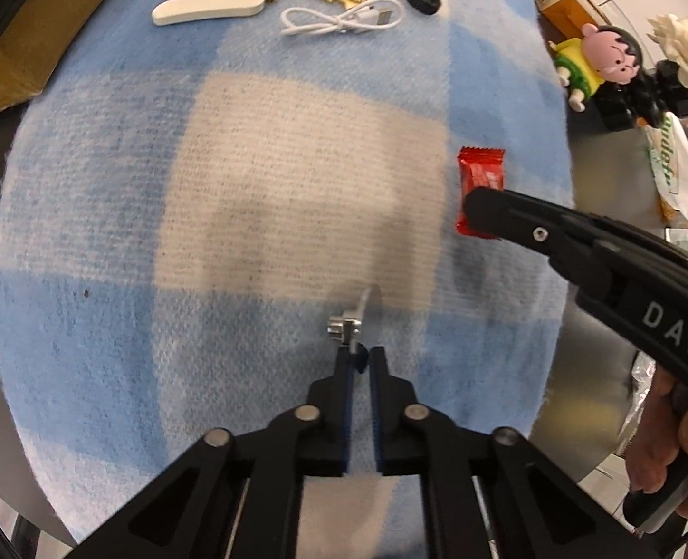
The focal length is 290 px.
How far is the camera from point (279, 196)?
119 mm

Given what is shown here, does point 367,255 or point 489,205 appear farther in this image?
point 367,255

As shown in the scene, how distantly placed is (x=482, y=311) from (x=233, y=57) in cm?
19.3

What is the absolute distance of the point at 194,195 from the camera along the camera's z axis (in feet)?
0.354

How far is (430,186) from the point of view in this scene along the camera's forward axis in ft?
0.460

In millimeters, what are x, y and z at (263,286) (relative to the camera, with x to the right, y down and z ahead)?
(-34, 3, 120)

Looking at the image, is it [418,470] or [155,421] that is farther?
[155,421]

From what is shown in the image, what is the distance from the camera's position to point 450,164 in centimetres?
14.3

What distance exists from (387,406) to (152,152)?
0.448 ft

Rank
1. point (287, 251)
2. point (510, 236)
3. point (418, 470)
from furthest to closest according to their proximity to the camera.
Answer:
point (287, 251) → point (510, 236) → point (418, 470)

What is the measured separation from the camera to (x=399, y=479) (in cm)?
14.9

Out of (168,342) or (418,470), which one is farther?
(168,342)

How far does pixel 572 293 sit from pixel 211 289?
0.844ft

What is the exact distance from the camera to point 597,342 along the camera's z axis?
216 millimetres

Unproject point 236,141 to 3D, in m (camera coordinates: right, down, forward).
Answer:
(-0.047, -0.060, 0.111)

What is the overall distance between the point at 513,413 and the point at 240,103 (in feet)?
0.853

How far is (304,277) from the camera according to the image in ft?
0.409

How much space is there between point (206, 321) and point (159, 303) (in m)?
0.023

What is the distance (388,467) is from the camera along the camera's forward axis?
6.4cm

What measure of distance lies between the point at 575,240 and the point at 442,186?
0.281 ft

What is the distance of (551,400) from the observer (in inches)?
7.62

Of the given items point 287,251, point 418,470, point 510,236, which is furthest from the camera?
point 287,251

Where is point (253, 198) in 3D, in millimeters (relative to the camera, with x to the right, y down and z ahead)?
(-38, -34, 116)
